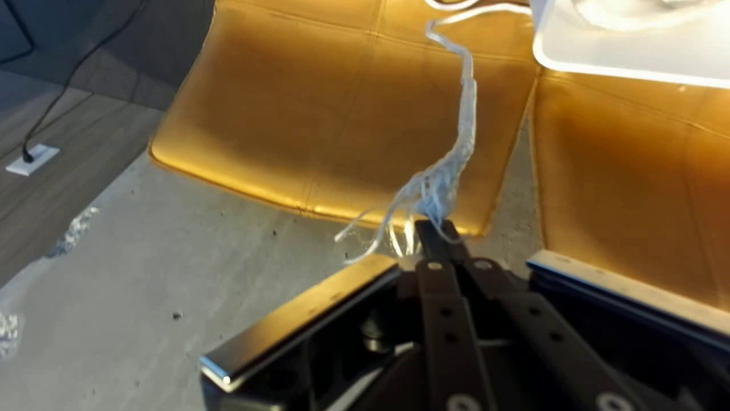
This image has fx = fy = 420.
The range from the camera to the point at 344,155 is 440 millimetres.
The range from the camera to the point at 200,56 is 503 millimetres.
The range from the camera to the point at 239,372 is 83 millimetres.
The range from the camera to the point at 125,381 is 390 millimetres.
The range from the camera to the point at 257,360 is 86 millimetres.
The range from the camera to the point at 410,370 is 86 millimetres.
The point at 200,56 and the point at 125,381 sit about 362 millimetres from each other.
The point at 381,108 appears at a camera distance of 478 millimetres.
